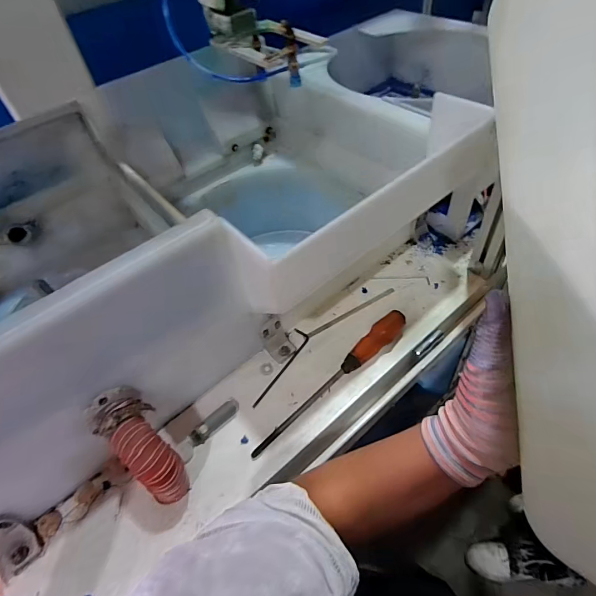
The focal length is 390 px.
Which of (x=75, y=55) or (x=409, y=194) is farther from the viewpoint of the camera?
(x=75, y=55)

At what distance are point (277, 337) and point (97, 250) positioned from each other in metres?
0.489

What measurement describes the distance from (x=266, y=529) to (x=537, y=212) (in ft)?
0.907

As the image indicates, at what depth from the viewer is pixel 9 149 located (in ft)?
2.058

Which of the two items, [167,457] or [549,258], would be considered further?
[167,457]

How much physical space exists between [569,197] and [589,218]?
1.5 cm

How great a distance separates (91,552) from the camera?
0.470m

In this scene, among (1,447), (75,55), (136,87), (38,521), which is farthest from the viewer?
(136,87)

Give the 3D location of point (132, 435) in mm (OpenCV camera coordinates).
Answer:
(-183, 152, 437)

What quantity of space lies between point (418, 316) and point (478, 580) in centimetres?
97.4

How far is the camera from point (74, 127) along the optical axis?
665 mm

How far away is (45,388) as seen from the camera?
462 mm

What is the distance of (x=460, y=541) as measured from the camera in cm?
118.1

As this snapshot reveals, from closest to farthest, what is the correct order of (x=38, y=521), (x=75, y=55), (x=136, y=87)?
(x=38, y=521), (x=75, y=55), (x=136, y=87)

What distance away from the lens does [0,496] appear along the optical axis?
45.9 cm

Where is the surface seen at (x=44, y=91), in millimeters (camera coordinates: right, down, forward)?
(-406, -331, 620)

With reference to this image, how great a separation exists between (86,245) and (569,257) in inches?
33.58

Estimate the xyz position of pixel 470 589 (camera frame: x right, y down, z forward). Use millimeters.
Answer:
(492, 830, 1131)

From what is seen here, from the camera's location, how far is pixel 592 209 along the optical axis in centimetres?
19.5

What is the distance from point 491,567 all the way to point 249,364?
1.048m

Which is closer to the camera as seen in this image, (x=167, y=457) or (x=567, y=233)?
(x=567, y=233)

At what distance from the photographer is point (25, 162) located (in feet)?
2.161

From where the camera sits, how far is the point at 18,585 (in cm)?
45.5
